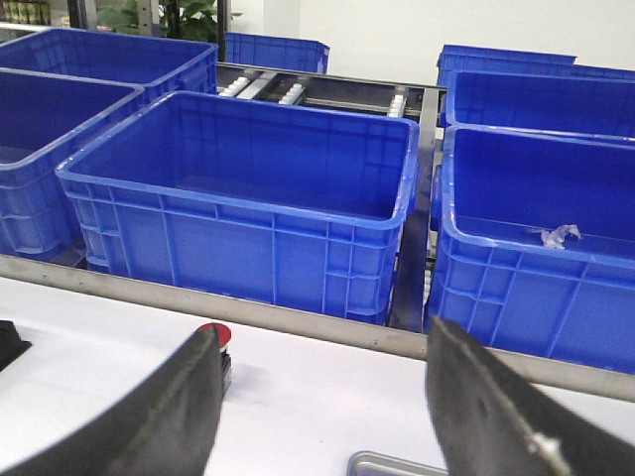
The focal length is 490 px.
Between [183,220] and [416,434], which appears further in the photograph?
[183,220]

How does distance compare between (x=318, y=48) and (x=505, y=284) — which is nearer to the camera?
(x=505, y=284)

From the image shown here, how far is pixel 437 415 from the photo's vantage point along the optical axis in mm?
108

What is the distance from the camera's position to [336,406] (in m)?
0.521

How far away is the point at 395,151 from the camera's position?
79.3 centimetres

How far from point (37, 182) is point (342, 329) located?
1.430 feet

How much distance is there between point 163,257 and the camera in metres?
0.629

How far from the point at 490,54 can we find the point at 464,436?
173.8 centimetres

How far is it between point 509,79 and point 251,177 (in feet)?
1.834

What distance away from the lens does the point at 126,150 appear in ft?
2.355

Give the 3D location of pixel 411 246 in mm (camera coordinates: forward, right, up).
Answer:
(730, 145, -30)

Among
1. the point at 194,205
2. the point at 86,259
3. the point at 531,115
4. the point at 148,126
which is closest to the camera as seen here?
the point at 194,205

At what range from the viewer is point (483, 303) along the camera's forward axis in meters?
0.547

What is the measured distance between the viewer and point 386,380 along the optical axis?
55.9 centimetres

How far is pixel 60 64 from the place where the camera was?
3.937 feet

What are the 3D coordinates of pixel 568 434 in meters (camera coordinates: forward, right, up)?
(0.069, 0.035, -0.029)

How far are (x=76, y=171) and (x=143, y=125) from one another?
16.1cm

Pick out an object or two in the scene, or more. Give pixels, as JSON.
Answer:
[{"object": "tray", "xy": [397, 464]}]
